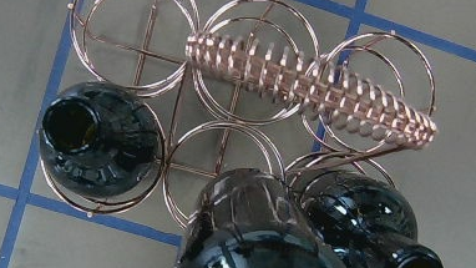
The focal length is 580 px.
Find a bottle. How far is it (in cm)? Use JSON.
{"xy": [99, 135], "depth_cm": 25.1}
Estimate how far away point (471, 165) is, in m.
0.53
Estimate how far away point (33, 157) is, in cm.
49.7
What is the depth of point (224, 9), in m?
0.49
